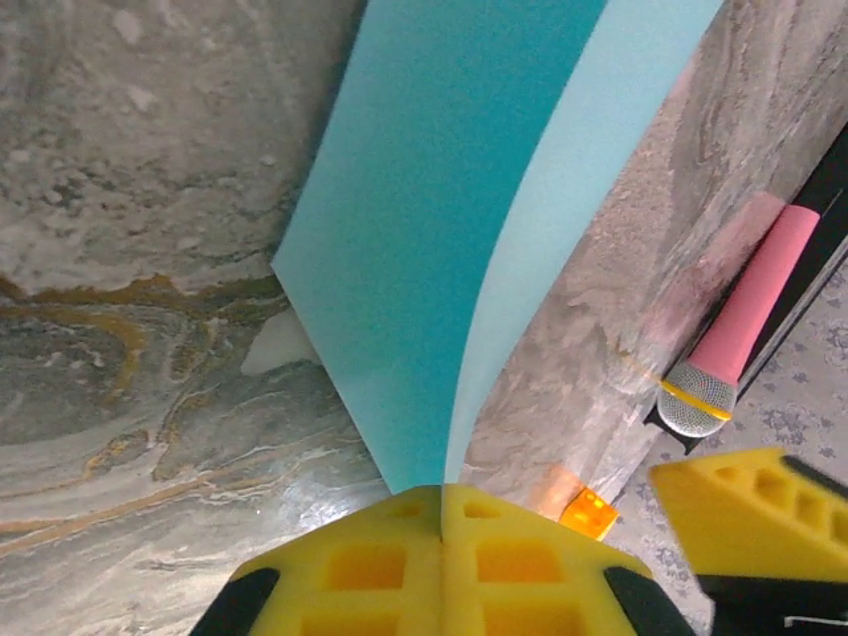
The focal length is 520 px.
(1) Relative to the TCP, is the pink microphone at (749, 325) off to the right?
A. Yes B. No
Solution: A
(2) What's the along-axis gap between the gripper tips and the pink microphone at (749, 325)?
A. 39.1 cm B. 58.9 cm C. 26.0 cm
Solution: C
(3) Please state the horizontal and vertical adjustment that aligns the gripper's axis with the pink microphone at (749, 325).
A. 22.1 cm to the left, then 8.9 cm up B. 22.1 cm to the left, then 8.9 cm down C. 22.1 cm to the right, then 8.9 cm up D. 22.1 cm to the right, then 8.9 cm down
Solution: D
